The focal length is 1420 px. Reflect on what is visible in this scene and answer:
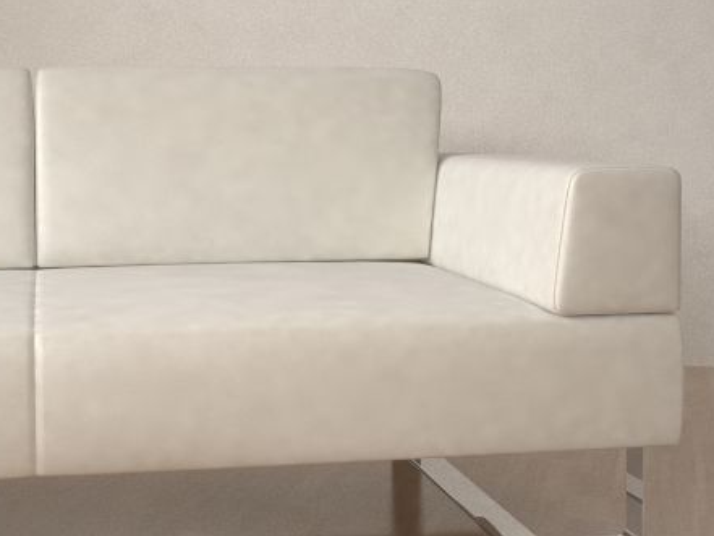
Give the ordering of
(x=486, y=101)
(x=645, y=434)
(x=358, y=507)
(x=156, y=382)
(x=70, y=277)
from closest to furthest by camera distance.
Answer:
(x=156, y=382)
(x=645, y=434)
(x=70, y=277)
(x=358, y=507)
(x=486, y=101)

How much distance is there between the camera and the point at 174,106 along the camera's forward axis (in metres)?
2.45

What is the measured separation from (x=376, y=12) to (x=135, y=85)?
1.47 metres

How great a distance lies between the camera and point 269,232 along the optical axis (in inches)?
96.7

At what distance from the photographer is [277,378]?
186 centimetres

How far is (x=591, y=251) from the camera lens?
1.94m

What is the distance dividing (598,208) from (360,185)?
65 cm

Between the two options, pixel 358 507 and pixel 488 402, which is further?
pixel 358 507

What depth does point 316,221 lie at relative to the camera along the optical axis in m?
2.47

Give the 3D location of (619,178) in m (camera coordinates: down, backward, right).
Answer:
(-0.12, -1.94, 0.36)

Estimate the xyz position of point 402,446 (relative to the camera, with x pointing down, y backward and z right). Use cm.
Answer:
(24, -191, 6)

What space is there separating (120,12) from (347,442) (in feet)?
7.79

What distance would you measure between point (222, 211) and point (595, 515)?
2.62 ft

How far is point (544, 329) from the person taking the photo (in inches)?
76.5

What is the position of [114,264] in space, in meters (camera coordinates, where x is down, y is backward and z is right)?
(-0.01, -2.41, -0.41)

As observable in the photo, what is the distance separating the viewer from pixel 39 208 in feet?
7.81

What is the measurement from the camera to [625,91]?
3689 millimetres

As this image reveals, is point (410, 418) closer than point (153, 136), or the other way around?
point (410, 418)

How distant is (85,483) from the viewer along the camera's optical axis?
2535 millimetres

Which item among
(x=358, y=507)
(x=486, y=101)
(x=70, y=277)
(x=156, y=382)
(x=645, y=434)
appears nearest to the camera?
(x=156, y=382)

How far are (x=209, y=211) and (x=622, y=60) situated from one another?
163cm

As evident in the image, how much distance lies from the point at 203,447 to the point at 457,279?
1.85ft
